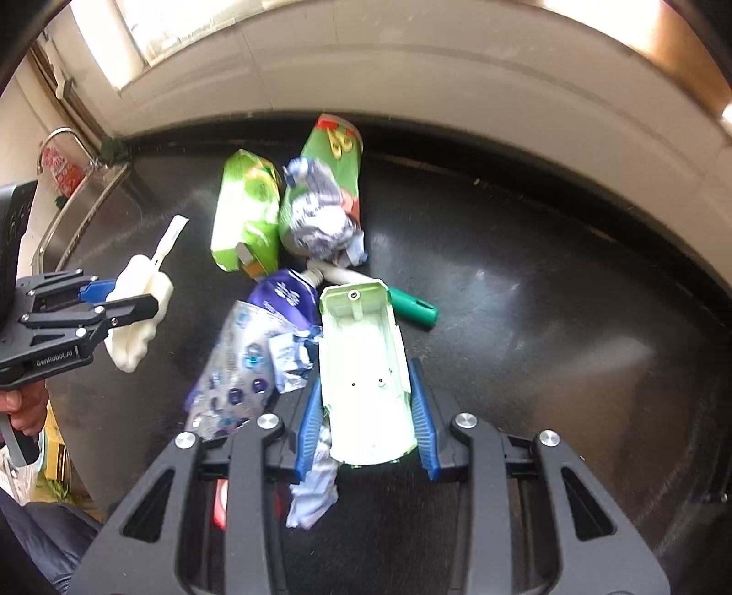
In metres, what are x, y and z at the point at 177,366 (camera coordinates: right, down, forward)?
(-0.162, 0.054, 0.197)

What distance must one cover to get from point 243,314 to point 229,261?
44 millimetres

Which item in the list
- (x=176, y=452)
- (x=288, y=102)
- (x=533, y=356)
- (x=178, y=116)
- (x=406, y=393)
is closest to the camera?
(x=176, y=452)

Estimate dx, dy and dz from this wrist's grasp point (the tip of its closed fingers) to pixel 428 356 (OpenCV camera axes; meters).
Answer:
(0.038, -0.003, 0.048)

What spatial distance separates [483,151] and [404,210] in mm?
90

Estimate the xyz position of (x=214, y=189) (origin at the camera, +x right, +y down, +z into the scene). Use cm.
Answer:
(-18.4, -13.7, 28.2)

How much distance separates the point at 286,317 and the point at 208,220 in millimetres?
179

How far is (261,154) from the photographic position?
0.296 metres

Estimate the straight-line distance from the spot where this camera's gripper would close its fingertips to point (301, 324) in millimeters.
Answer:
66

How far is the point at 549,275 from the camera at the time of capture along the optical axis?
0.615 feet

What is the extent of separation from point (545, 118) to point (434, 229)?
13.8 centimetres

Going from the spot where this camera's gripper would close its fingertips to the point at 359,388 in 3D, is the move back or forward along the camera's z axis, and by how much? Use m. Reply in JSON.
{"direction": "back", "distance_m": 0.020}

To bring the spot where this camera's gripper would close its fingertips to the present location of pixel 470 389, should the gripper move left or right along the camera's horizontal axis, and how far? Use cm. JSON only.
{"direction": "right", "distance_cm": 6.4}

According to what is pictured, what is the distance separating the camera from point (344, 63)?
0.185 metres

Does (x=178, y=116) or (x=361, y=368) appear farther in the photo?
(x=178, y=116)

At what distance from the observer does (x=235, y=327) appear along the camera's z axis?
6.43 inches

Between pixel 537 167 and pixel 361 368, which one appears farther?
pixel 537 167

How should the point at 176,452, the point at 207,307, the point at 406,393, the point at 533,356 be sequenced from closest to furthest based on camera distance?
the point at 176,452
the point at 406,393
the point at 533,356
the point at 207,307

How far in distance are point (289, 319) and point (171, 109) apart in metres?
0.464

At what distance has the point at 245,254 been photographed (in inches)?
6.78

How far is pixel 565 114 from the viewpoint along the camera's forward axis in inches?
5.46

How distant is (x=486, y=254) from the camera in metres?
0.201

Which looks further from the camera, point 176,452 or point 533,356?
point 533,356

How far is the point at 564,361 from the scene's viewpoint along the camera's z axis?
0.161 m

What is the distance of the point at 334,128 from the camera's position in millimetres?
220

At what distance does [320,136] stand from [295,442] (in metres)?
0.232

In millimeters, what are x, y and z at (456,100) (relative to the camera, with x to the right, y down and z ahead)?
(74, -169, 182)
